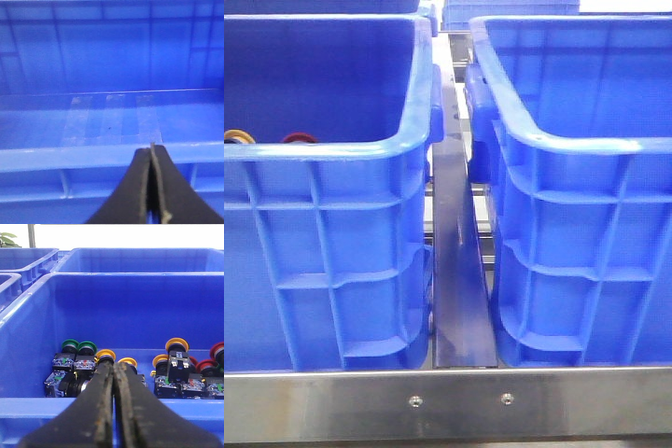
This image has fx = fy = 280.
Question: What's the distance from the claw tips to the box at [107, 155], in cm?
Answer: about 3.6 cm

